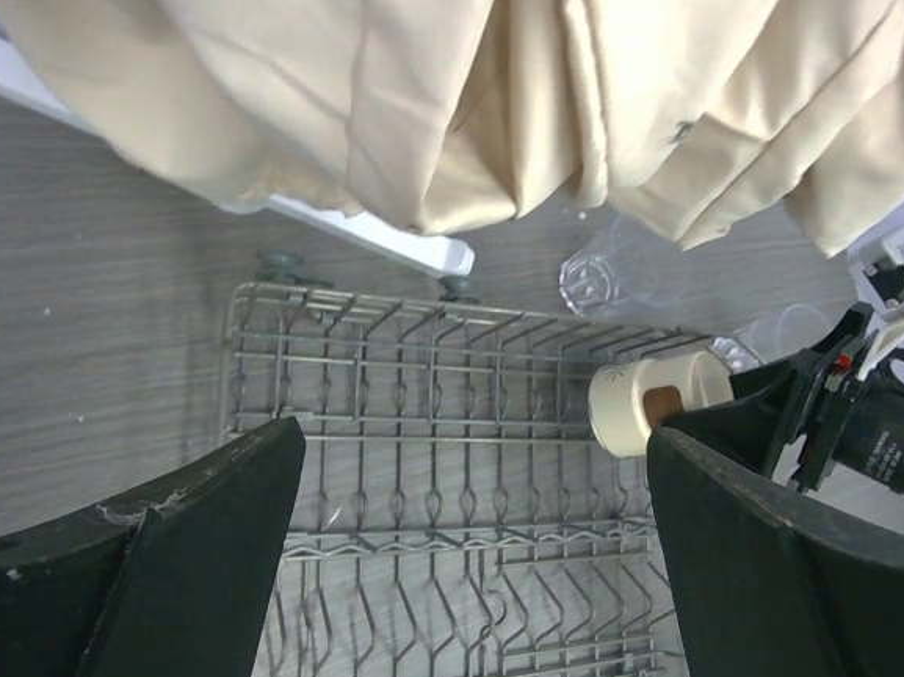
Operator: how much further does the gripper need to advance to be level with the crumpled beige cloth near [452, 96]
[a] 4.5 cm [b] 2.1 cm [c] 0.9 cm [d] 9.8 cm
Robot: a
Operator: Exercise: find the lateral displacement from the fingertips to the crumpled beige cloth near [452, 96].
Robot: 0.5 cm to the left
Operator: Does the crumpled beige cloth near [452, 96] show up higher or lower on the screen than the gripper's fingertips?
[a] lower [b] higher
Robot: b
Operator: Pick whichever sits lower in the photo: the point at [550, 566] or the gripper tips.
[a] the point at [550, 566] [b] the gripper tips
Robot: a
